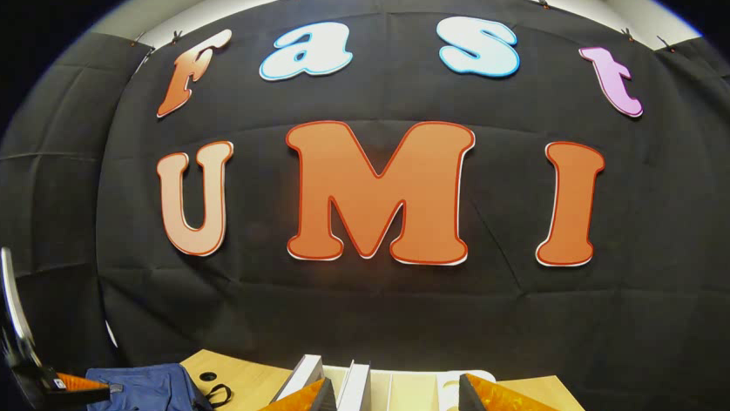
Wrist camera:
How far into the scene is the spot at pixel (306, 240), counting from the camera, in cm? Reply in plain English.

Its depth is about 53.2 centimeters.

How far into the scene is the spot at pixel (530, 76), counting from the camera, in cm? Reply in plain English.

Its depth is about 46.4 centimeters.

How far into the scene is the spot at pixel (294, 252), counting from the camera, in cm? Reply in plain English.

Its depth is about 54.0 centimeters.

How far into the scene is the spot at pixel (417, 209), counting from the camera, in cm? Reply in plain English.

Its depth is about 48.6 centimeters.

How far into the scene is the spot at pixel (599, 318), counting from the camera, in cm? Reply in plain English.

Its depth is about 41.7 centimeters.

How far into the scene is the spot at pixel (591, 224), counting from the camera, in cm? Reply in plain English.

Its depth is about 42.7 centimeters.

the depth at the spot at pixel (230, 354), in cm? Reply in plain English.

The spot at pixel (230, 354) sits about 65.1 centimeters away.

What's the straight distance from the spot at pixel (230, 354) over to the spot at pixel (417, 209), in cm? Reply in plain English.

I get 72.4 centimeters.

